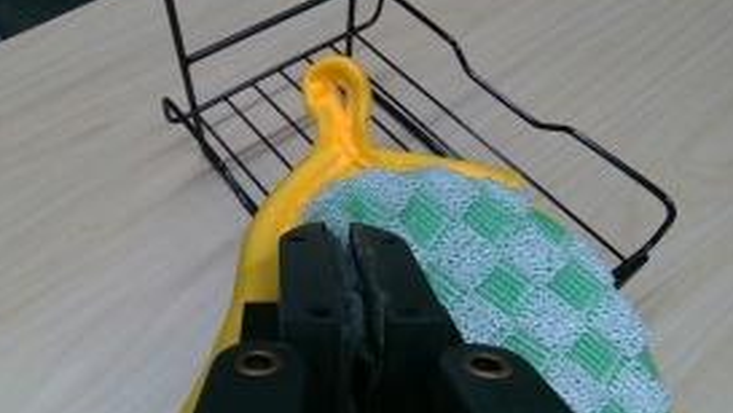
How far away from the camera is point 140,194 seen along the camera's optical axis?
308 millimetres

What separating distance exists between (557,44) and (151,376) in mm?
320

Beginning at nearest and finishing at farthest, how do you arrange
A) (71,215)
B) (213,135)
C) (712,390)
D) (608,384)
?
(608,384) < (712,390) < (71,215) < (213,135)

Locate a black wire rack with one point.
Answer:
[444, 71]

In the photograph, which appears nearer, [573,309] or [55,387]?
[573,309]

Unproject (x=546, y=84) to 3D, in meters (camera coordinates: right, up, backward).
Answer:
(0.107, 0.074, -0.378)

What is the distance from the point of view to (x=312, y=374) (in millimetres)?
81

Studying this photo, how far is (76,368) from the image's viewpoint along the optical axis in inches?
9.84

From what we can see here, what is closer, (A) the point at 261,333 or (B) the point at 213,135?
(A) the point at 261,333

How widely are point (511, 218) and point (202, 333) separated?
16.5cm

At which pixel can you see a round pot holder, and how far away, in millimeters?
(500,285), 145 millimeters

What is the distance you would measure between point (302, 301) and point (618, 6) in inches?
16.23

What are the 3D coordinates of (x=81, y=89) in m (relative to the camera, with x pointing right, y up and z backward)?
(-0.178, 0.074, -0.350)

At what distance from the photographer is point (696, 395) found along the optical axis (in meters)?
0.271

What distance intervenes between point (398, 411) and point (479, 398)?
17mm

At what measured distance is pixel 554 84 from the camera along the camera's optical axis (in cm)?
37.8

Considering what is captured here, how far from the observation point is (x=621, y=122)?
364 millimetres

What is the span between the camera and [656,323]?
290 millimetres

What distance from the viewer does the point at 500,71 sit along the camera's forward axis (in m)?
0.383
